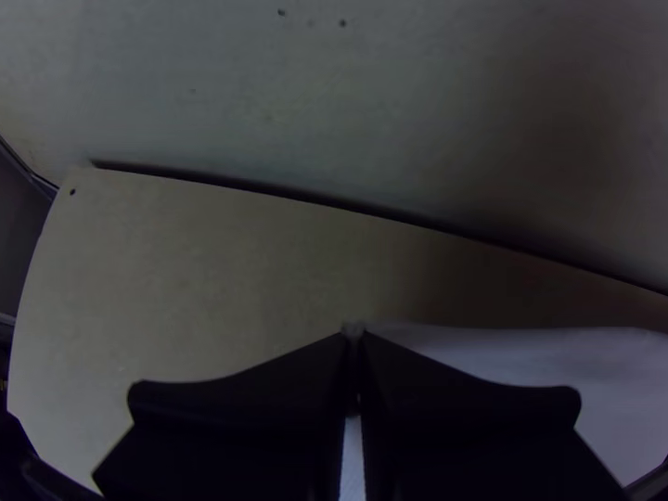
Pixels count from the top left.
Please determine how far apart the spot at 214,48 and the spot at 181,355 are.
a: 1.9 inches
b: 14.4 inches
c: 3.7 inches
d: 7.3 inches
d: 7.3 inches

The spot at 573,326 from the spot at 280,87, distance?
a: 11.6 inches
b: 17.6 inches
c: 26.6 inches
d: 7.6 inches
a: 11.6 inches

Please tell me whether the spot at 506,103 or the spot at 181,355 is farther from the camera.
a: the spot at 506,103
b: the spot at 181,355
b: the spot at 181,355

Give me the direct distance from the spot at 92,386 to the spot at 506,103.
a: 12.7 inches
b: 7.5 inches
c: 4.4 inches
a: 12.7 inches

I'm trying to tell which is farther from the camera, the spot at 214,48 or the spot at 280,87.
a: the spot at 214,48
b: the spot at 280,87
b: the spot at 280,87

